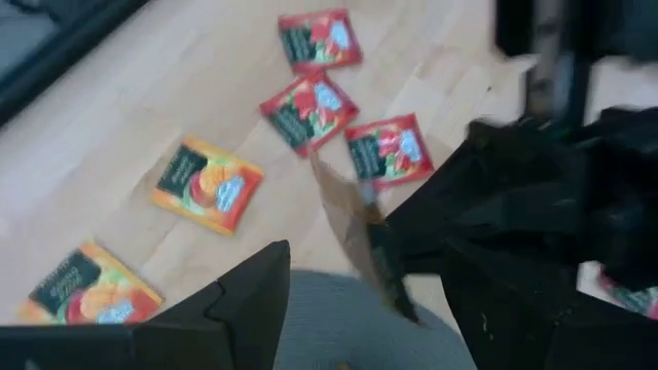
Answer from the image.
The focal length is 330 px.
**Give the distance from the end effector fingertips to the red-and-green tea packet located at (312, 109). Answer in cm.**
approx 23.1 centimetres

